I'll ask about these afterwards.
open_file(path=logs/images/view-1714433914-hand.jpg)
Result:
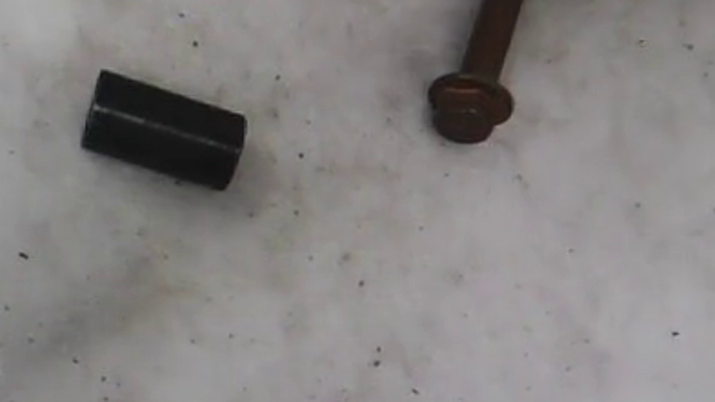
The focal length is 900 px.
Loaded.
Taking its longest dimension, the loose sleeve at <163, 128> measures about 3cm.
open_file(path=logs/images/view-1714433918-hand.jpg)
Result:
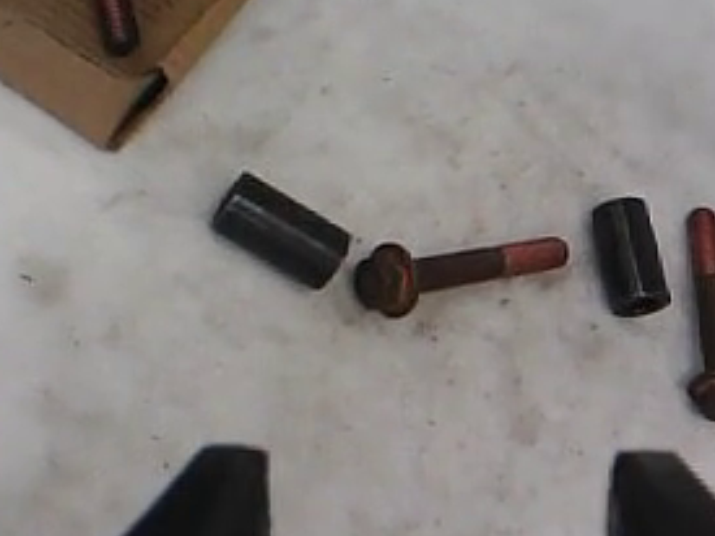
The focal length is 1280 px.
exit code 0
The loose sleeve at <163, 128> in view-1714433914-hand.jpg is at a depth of 19cm.
